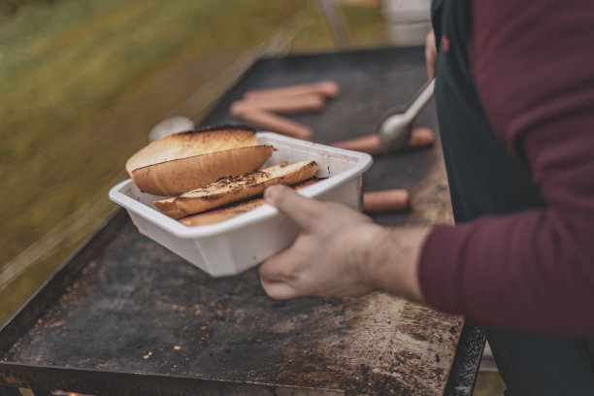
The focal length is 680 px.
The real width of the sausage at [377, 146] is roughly 1.0 inches.
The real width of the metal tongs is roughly 1.5 inches.
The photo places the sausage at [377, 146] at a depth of 38.5 inches.
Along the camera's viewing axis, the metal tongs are 37.9 inches out.
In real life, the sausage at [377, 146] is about 5.9 inches long.
